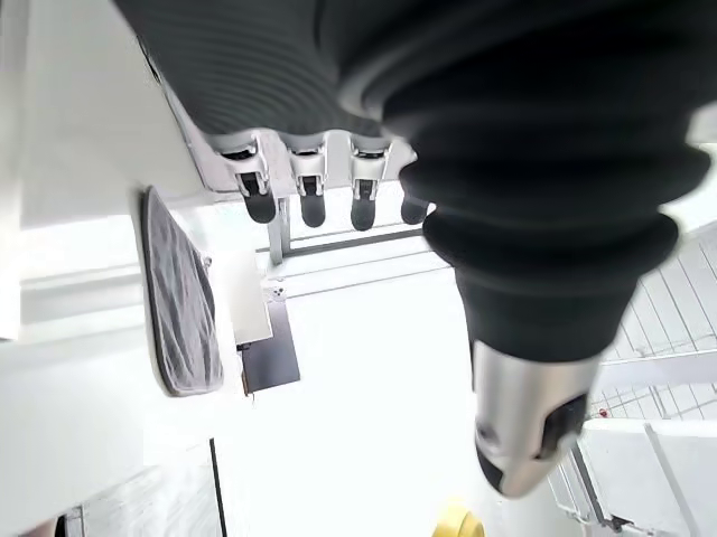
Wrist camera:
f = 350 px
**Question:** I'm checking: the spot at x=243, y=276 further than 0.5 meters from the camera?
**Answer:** Yes.

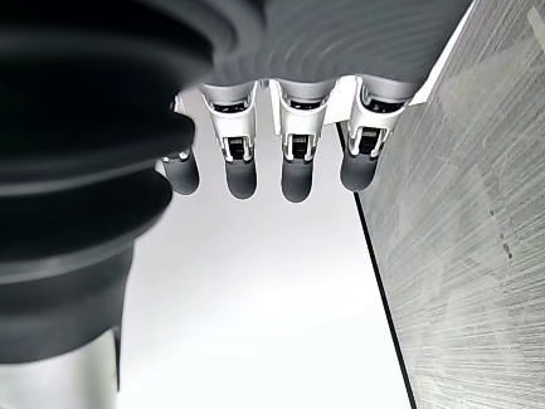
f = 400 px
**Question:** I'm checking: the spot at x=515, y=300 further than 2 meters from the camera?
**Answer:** No.

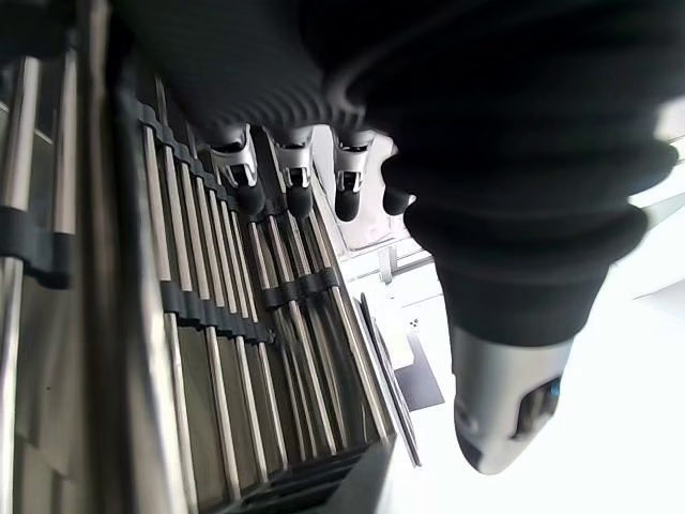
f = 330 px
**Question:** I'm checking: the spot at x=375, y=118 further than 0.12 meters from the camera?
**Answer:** No.

